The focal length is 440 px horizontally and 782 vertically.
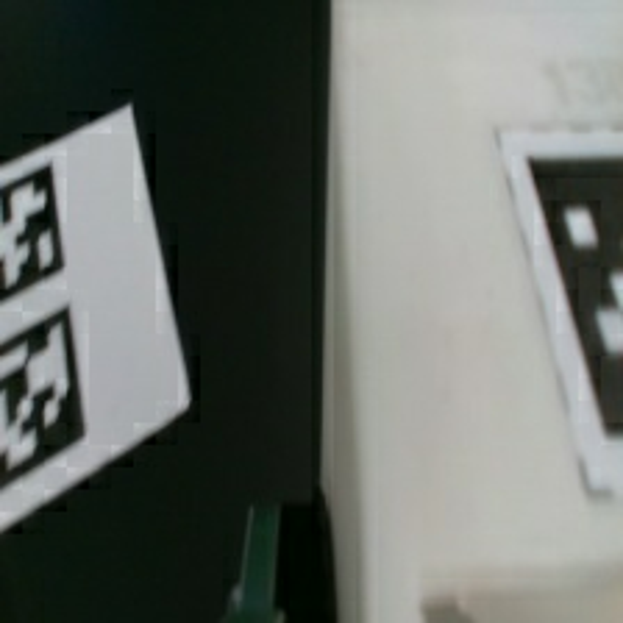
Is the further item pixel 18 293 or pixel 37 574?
pixel 18 293

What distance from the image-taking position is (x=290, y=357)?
0.237 metres

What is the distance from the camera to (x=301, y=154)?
27.9 centimetres

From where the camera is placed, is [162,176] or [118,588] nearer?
[118,588]

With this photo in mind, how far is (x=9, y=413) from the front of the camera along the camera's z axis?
0.725 feet

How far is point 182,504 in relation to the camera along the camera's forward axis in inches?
8.35

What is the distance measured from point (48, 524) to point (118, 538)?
0.109 feet

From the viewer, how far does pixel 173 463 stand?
0.218 m

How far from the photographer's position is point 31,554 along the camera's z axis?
203 mm

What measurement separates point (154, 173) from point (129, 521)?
12.0 cm

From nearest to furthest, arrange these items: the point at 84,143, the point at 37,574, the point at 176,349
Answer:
the point at 37,574 → the point at 176,349 → the point at 84,143

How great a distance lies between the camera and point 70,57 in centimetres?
29.4

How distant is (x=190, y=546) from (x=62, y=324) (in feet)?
0.332

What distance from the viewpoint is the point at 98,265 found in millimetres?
248

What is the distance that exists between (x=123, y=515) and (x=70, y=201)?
0.117 m

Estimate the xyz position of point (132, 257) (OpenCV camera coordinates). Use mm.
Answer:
(-105, -16, 251)

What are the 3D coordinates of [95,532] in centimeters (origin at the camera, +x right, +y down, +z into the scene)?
(-10.3, 6.0, 20.7)

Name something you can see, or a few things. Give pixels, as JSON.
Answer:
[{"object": "blurred tag", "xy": [579, 265]}]
